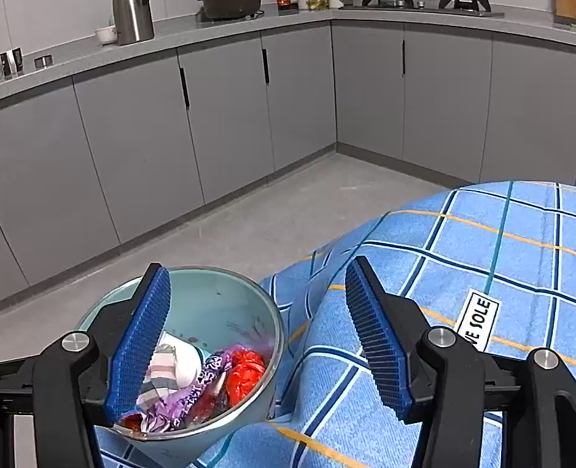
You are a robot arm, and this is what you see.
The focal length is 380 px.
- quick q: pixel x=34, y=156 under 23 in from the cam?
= no
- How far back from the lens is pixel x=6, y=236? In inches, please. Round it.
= 40
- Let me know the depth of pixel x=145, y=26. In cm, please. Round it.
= 107
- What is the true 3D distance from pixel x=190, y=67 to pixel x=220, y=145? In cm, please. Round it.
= 35
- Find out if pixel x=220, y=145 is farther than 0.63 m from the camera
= yes
